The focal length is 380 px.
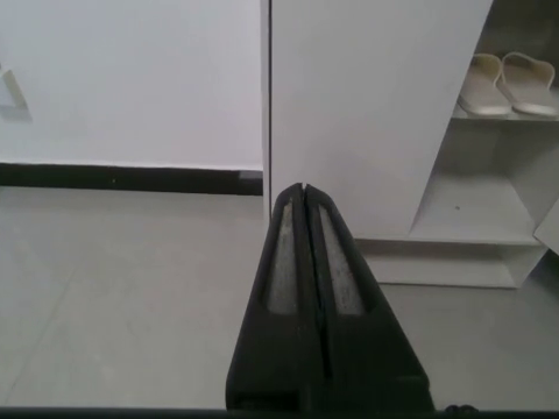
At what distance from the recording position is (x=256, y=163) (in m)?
0.899

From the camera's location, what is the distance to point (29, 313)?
702 mm

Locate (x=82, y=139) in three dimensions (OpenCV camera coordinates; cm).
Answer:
(-45.4, -16.2, 86.1)

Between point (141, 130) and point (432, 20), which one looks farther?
point (141, 130)

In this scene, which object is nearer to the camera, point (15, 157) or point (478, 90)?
point (478, 90)

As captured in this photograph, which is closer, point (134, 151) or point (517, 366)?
point (517, 366)

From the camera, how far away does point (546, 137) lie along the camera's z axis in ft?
2.190

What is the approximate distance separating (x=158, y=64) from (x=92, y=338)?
0.531 m

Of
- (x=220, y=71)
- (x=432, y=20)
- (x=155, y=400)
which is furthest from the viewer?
(x=220, y=71)

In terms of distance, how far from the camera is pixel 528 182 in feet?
2.355

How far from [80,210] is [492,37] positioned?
941 millimetres

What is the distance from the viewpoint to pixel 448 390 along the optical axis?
623 millimetres

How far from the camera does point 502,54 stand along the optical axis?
70.3cm

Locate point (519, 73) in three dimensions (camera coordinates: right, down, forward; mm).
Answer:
(391, -221, 622)

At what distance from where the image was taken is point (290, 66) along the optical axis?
0.461 m

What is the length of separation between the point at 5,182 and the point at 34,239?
0.228 metres

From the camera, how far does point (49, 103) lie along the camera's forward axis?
0.804 metres

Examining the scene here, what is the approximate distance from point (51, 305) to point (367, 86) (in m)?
0.688

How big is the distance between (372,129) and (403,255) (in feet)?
1.206

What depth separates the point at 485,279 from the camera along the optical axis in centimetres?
76.2

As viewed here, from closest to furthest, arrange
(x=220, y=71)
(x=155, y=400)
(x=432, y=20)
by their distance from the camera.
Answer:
(x=432, y=20) < (x=155, y=400) < (x=220, y=71)

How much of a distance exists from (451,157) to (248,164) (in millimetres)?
455

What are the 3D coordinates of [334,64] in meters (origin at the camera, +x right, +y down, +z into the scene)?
(0.066, -0.174, 0.460)
